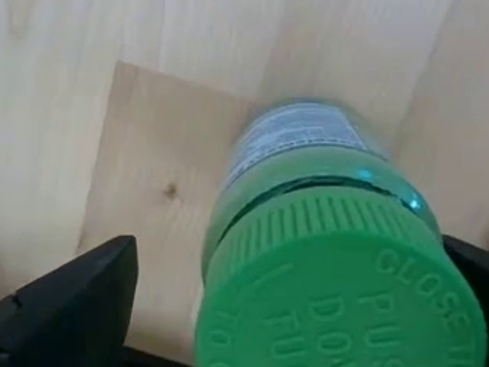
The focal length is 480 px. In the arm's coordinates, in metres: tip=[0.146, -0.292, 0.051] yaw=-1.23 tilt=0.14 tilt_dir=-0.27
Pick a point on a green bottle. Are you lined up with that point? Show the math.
Green bottle: at (339, 335)
Spot straight below the gripper: (274, 259)
Offset right in the image ~ 0.003 m
Offset up in the image ~ 0.004 m
Image right, in the arm's axes = (cos(yaw), sin(yaw)) = (cos(-1.23), sin(-1.23)) = (0.334, -0.942)
Image up, in the arm's axes = (-sin(yaw), cos(yaw)) = (0.942, 0.334)
Move = offset right * image right + offset up * image up = 0.003 * (0.334, -0.942) + 0.004 * (0.942, 0.334) = (0.005, -0.001) m
Goal = tip + move = (0.146, -0.292) + (0.005, -0.001) = (0.151, -0.293) m
Distance to move = sqrt(0.005**2 + (-0.001)**2) = 0.005 m
Lined up (within 0.02 m)? 0.005 < 0.02, so yes
